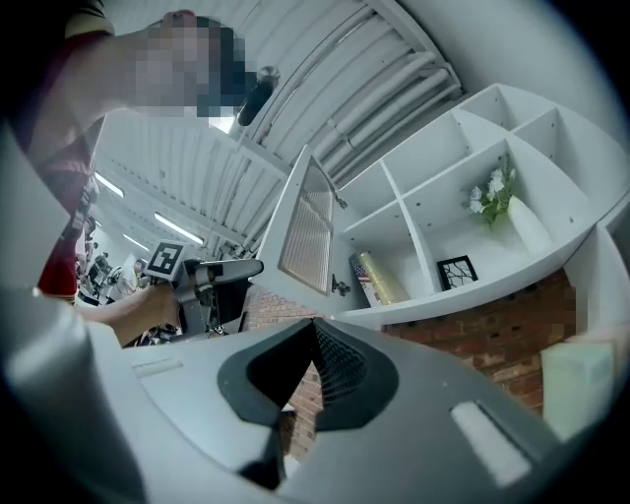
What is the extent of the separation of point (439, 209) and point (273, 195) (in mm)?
2031

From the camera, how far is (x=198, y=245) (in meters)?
3.490

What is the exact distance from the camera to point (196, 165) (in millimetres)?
1627

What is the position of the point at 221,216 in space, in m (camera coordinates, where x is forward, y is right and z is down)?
(2.482, -1.759, -0.599)

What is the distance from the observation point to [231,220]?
2580 mm

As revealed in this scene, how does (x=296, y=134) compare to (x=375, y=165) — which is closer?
(x=375, y=165)

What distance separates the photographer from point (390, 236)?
562 mm

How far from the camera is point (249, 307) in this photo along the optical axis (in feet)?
6.881

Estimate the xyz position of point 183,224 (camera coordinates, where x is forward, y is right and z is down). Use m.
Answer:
(2.749, -3.061, -0.535)

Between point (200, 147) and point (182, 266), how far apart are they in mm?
2238

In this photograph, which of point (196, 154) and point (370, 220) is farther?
point (196, 154)

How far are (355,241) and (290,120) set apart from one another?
4.811ft

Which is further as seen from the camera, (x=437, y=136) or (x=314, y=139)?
(x=314, y=139)

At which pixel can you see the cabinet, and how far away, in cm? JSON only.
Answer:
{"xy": [433, 212], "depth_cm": 43.3}

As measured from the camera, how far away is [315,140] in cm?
137.9

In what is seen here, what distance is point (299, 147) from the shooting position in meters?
1.457

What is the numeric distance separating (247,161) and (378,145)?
4.948ft

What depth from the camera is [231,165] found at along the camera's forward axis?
5.438ft
